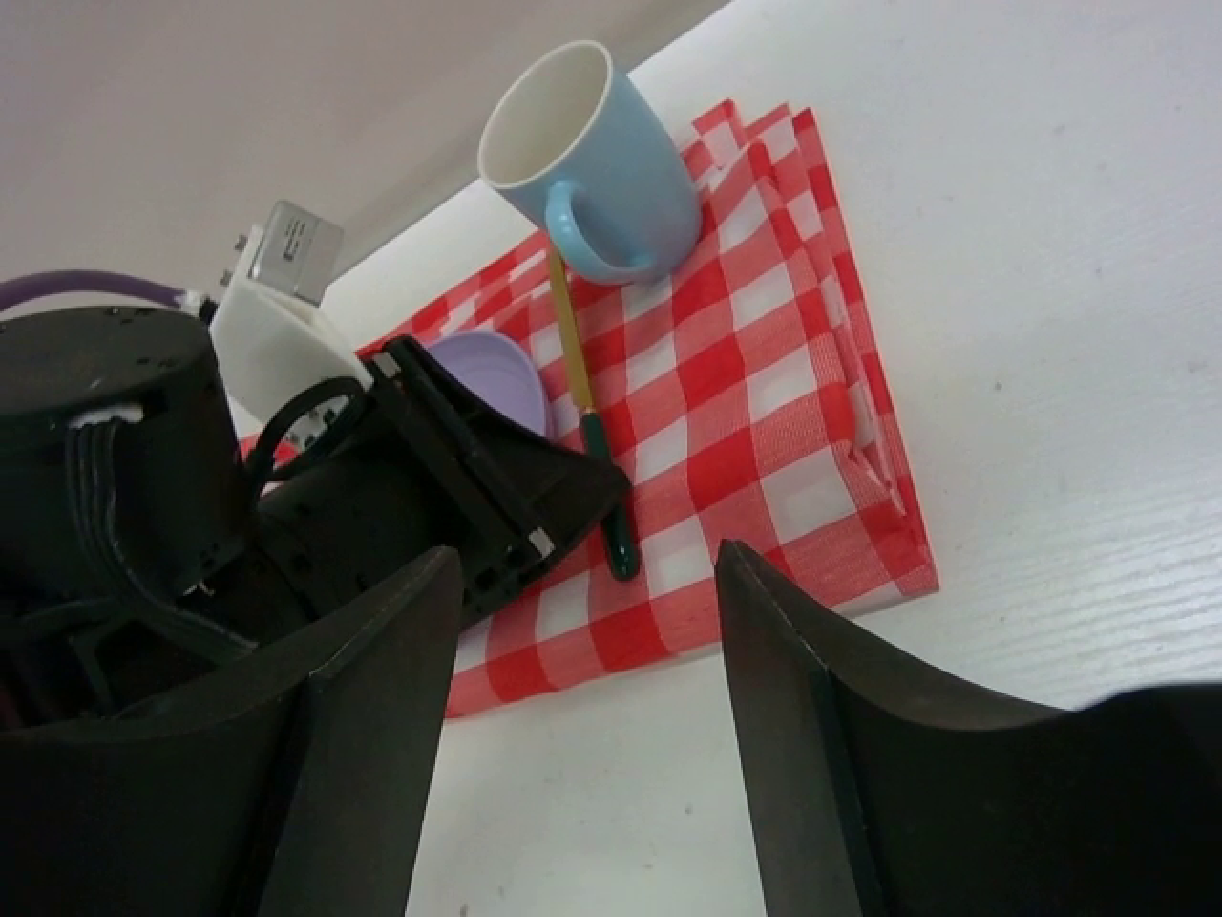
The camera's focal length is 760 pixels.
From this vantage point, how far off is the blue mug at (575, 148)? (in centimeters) 32.3 cm.
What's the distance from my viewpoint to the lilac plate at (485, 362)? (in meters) 0.455 m.
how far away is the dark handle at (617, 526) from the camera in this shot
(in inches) 13.3 in.
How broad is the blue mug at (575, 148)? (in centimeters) 7.7 cm.
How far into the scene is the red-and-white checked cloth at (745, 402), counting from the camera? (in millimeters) 324 mm.
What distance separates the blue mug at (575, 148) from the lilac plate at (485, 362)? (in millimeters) 163 mm.
